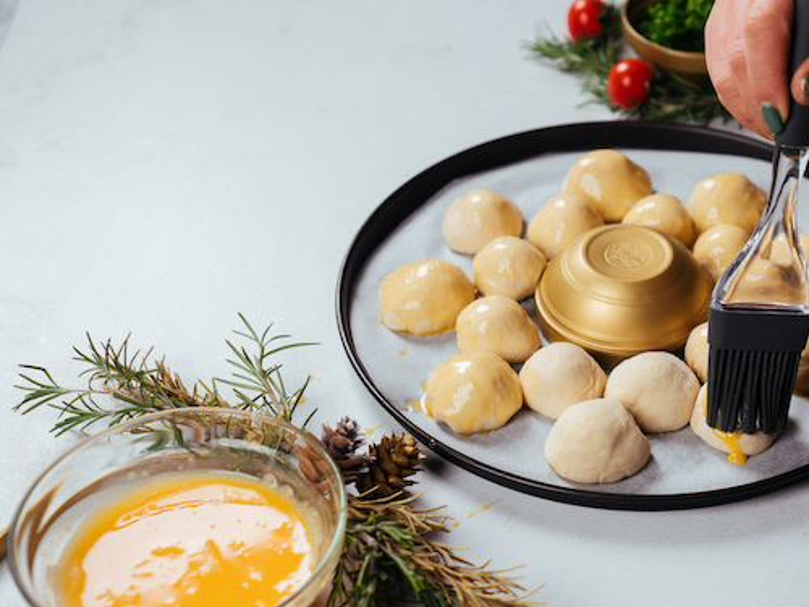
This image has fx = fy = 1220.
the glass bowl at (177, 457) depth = 55.5 centimetres
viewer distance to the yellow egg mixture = 51.6 centimetres
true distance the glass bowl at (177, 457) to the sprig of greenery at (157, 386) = 5.9 centimetres
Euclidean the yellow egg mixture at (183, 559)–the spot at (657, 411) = 24.8 centimetres
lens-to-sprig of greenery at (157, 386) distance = 60.0 centimetres
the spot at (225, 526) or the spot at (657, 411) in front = The spot at (225, 526)
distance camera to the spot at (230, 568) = 51.4 centimetres
